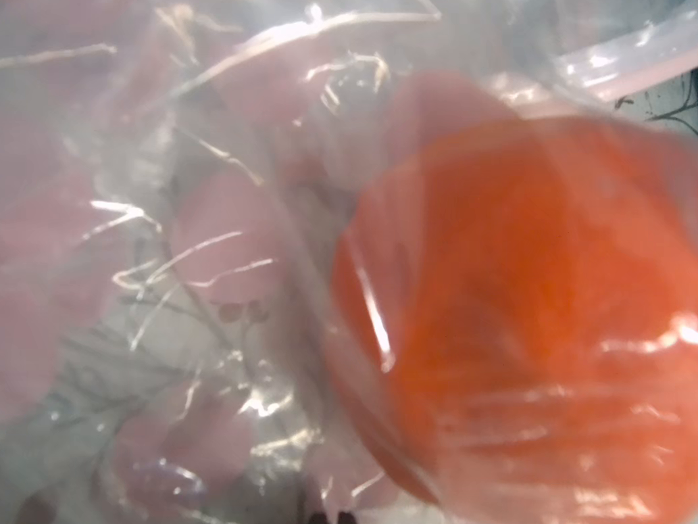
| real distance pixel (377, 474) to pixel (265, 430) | 0.030 m |
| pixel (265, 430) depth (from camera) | 0.094 m |
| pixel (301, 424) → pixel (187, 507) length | 0.027 m |
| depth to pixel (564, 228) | 0.068 m |
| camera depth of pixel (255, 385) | 0.095 m |
